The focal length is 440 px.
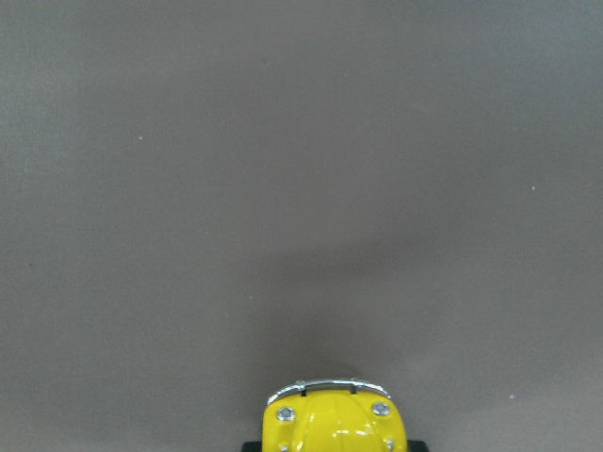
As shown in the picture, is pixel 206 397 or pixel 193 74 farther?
pixel 193 74

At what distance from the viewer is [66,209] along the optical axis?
0.17 m

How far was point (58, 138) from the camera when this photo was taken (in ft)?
0.59

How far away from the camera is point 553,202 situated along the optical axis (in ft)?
0.61

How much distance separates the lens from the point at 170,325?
167 mm

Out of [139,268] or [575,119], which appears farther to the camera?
[575,119]

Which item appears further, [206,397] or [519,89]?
[519,89]

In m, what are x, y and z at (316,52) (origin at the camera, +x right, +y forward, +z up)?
(0.006, 0.194, 0.078)

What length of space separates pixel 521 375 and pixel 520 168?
3.39 inches

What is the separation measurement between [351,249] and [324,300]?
0.078ft

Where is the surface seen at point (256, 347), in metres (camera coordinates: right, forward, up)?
(-0.017, 0.168, -0.046)

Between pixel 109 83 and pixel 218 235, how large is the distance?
0.266ft

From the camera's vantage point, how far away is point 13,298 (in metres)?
0.17

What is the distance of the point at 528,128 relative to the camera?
0.634 feet

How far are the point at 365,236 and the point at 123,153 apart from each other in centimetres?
10.5

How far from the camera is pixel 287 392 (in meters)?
0.15

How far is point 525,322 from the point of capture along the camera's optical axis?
17.6 centimetres

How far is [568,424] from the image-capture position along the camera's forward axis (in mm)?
169

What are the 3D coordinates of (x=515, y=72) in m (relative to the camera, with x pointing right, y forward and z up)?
(0.097, 0.198, 0.071)

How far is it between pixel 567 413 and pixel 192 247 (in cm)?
16.1

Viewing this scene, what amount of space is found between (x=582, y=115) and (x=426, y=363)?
0.433ft
